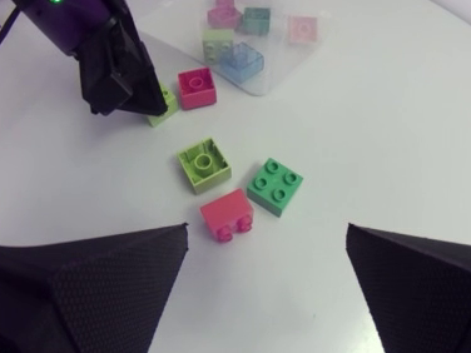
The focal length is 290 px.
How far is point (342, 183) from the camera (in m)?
0.24
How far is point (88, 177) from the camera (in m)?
0.22
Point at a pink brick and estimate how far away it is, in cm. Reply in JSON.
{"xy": [227, 214], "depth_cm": 18.4}
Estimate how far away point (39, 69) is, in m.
0.28
